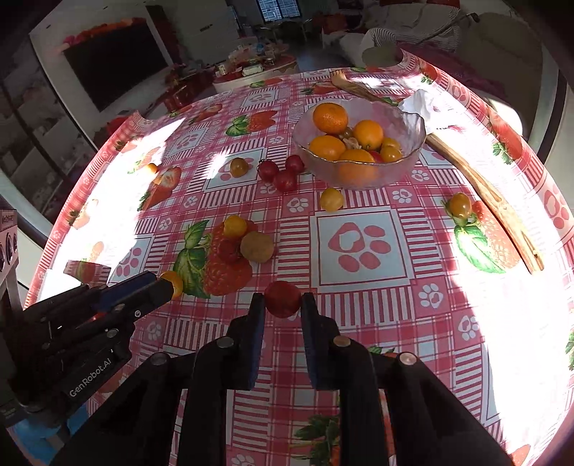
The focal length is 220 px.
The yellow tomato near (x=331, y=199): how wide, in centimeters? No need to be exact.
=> Around 2 centimeters across.
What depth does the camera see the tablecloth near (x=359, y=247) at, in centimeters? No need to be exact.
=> It's roughly 16 centimeters from the lens.
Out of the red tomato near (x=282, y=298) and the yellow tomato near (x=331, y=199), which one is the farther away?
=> Looks like the yellow tomato.
